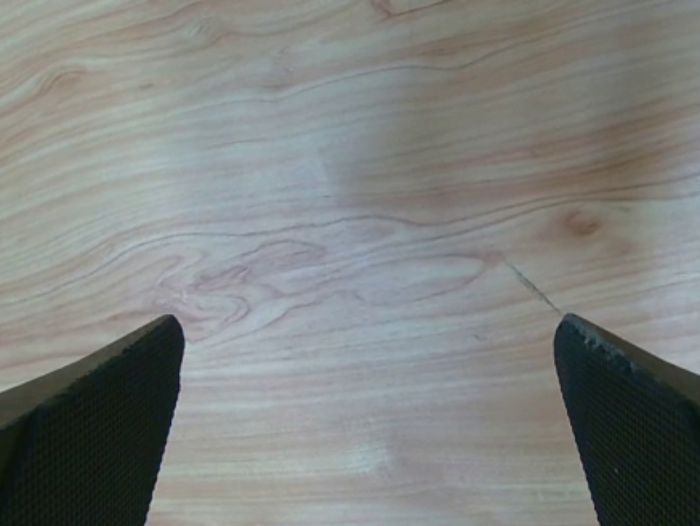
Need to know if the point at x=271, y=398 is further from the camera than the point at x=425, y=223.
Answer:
Yes
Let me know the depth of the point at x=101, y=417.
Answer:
Roughly 10.9 cm.
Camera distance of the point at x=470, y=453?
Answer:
Approximately 21.6 cm.
